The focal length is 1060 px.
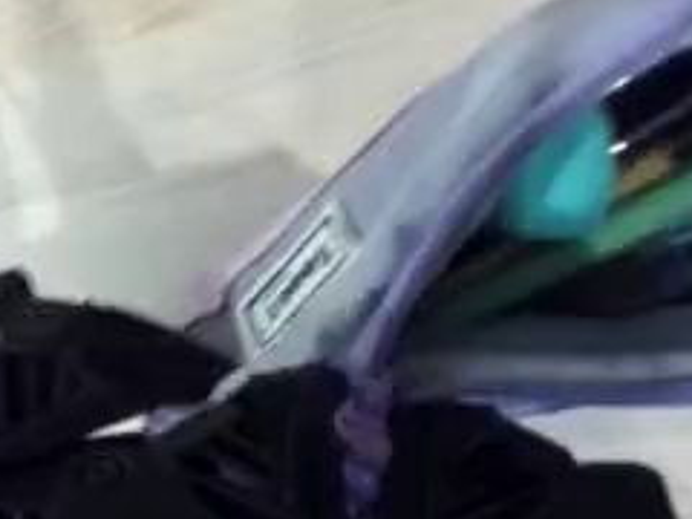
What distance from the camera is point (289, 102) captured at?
333 millimetres

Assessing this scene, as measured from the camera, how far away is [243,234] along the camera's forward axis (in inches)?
14.09

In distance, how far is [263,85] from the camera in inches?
13.18

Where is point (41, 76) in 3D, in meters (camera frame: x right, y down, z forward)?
(-0.105, -0.063, 0.371)

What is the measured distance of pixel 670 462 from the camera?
0.32 m

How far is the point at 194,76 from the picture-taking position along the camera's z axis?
0.34 metres

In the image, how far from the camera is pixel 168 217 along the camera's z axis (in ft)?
1.21

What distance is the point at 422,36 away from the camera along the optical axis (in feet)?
1.01

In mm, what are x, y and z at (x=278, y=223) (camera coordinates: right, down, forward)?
(-22, -12, 350)

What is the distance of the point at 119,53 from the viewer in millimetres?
354

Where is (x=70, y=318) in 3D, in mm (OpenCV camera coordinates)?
(-57, 13, 221)

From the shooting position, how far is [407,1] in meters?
0.31
